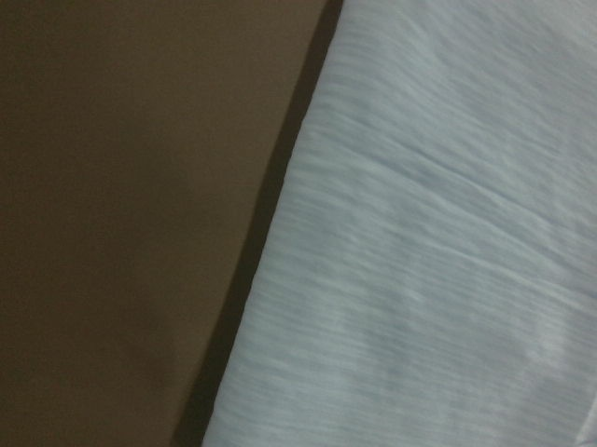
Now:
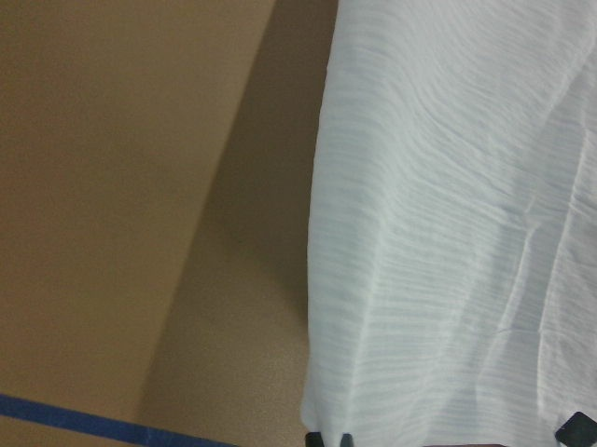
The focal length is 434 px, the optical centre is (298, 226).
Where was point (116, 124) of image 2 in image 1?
[97, 196]
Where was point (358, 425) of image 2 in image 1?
out of view
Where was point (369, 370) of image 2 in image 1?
out of view
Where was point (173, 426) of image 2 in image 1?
out of view
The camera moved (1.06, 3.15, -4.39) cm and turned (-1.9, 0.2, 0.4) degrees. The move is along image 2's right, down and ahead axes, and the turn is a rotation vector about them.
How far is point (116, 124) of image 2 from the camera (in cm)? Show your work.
In image 1: (97, 196)
Lens distortion: small
With the camera's turn undone = (97, 196) rotated by (1.9, -0.2, -0.4) degrees = (94, 183)
Shift in y = 183 - 124 = 59 px
Pixels from centre = 183 - 226 = -43 px
Depth = (focal length × move down - pixels from centre × move ahead) / shift = (434 × 3.15 - (-43) × (-4.39)) / 59 = (1367.1 - 188.77) / 59 = 1178.33 / 59 = 20.0 cm
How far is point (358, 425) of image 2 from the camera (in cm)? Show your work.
In image 1: out of view, so can't triangulate
Depth ≈ 20.2 cm
